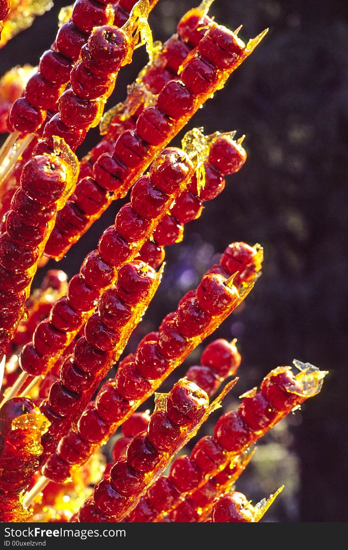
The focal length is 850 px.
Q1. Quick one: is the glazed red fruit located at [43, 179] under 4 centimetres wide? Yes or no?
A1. yes

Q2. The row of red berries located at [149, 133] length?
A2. roughly 19.1 centimetres

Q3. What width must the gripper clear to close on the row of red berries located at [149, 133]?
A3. roughly 2.4 centimetres

